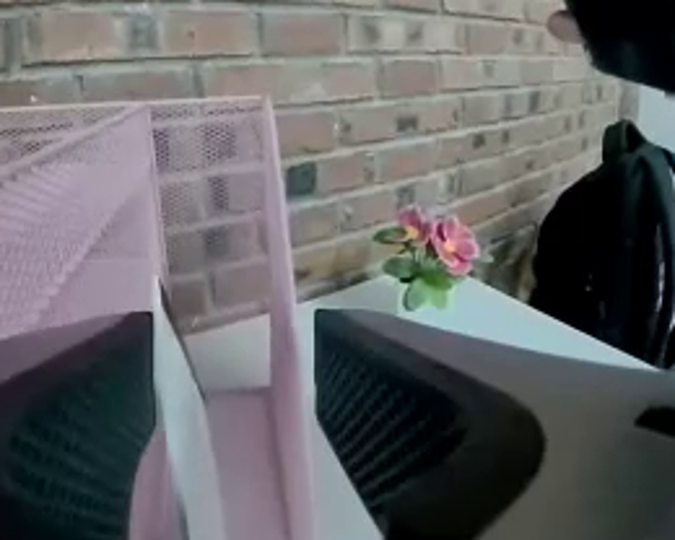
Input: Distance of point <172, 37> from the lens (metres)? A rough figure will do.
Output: 0.30 metres
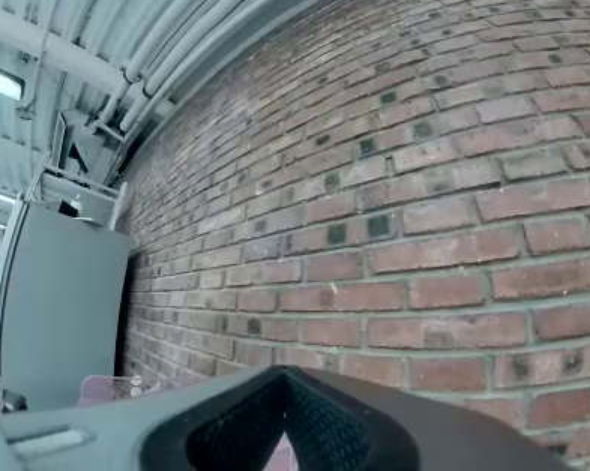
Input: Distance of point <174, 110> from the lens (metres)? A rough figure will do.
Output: 1.50 metres
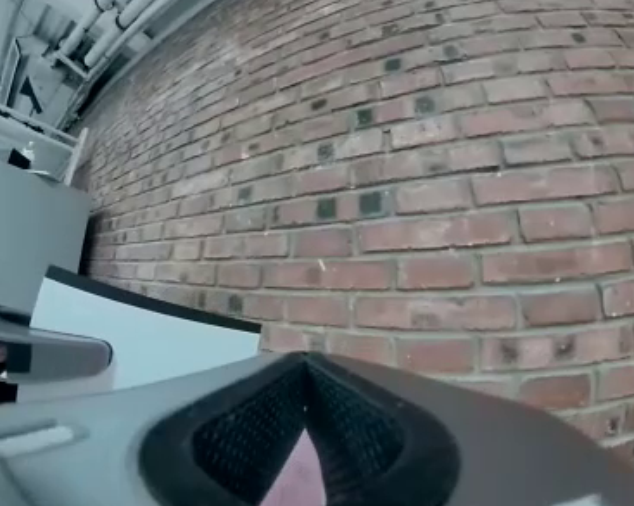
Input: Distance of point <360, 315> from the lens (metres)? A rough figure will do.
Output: 0.41 metres
